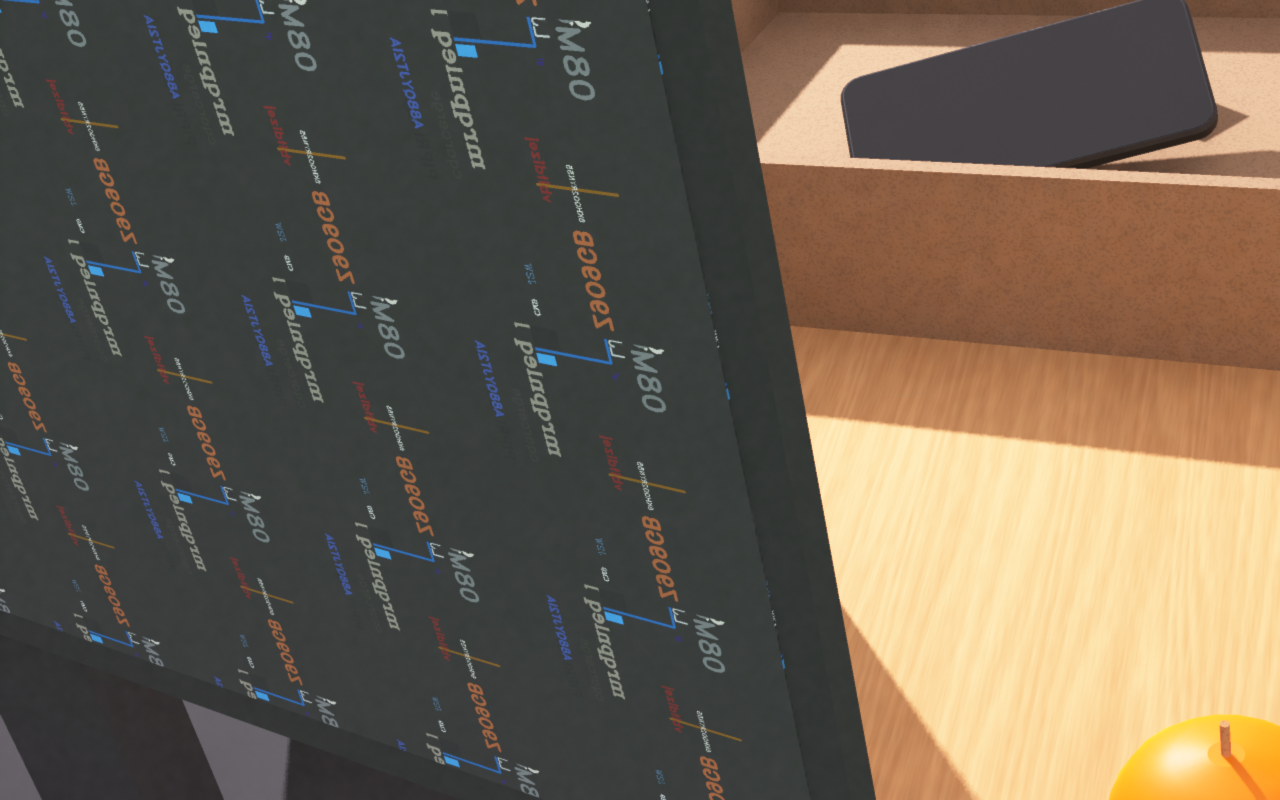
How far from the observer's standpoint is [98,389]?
0.449 meters

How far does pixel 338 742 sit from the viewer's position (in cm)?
47.8

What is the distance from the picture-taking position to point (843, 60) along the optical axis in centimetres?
102.6

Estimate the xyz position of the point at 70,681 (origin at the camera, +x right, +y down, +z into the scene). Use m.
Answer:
(-0.159, 0.079, 0.566)

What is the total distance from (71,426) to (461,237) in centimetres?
15.4

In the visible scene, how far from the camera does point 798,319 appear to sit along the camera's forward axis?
0.824 metres

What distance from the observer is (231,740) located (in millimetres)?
661

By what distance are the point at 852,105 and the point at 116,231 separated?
1.775ft

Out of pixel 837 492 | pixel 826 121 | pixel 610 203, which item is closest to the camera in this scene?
pixel 610 203

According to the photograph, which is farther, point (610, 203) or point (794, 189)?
point (794, 189)

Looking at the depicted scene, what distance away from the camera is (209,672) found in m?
0.494

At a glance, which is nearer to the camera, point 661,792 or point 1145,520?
point 661,792

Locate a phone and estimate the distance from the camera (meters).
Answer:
(1043,95), 0.873 meters

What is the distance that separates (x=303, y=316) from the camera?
390mm

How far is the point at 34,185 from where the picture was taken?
41.8cm

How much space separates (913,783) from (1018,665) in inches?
2.31

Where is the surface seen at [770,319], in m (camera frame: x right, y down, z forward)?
(0.021, -0.013, 0.326)

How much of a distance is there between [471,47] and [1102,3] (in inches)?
29.22
